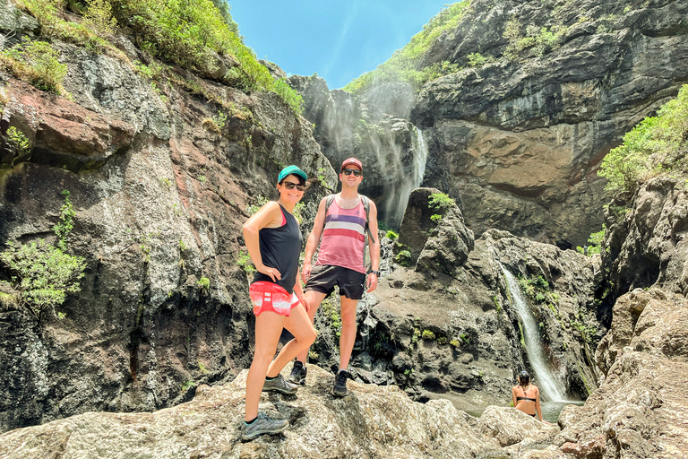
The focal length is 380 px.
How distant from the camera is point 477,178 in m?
30.4

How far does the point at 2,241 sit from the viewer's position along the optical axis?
16.3 ft

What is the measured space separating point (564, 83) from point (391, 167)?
13.6 m

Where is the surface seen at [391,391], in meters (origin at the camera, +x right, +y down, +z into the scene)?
(0.58, 1.98, 4.72)

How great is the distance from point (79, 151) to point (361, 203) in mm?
4632

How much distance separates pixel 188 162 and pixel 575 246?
29.6 metres

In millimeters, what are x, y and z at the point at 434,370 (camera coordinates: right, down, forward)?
(3118, 4839, 13203)

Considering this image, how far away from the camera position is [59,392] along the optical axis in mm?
4980

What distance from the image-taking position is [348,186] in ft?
14.3

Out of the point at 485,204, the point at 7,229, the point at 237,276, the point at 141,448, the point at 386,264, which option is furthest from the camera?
the point at 485,204

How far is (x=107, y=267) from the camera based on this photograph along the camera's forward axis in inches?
231

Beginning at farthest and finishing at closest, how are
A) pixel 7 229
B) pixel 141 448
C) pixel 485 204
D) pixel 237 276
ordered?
pixel 485 204 → pixel 237 276 → pixel 7 229 → pixel 141 448

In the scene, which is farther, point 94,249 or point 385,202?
point 385,202

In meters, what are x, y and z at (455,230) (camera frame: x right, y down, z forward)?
(4.88, 0.06, 16.84)

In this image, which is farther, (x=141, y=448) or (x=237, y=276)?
(x=237, y=276)

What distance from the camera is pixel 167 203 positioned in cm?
724

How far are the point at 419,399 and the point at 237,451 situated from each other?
10.6 metres

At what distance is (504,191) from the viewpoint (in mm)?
30125

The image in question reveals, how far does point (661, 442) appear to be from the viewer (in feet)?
8.52

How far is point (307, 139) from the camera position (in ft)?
43.5

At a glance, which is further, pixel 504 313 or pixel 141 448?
pixel 504 313

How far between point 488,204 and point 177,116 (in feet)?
85.6

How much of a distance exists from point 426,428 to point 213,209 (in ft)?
20.9
